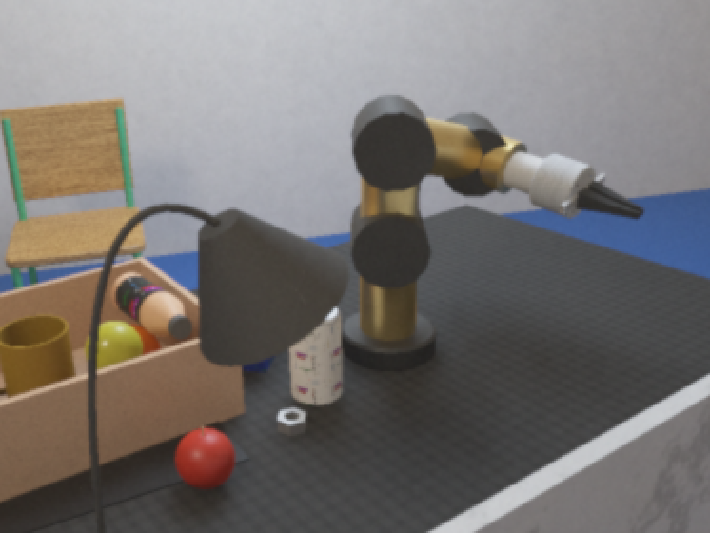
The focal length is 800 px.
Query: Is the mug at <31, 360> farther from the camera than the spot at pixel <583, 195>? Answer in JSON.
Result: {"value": false}
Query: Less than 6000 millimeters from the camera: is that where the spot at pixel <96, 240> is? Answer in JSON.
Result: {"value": true}
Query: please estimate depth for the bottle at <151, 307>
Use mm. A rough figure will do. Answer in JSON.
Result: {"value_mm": 1030}
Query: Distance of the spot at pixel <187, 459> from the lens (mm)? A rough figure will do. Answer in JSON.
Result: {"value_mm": 853}
